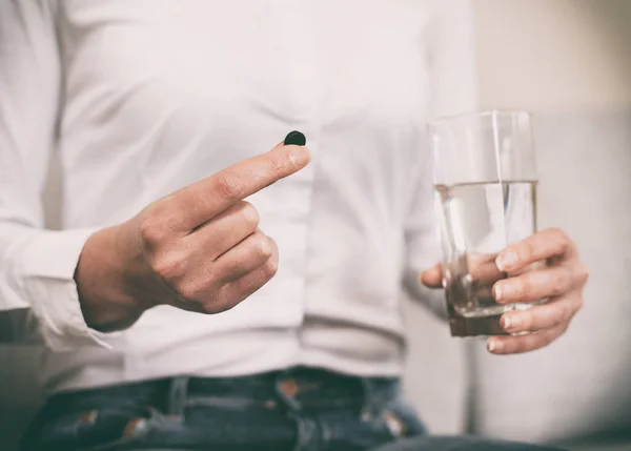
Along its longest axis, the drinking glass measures 15 cm.
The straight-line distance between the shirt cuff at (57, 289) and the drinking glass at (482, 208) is 28 cm.
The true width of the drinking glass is 7 cm.
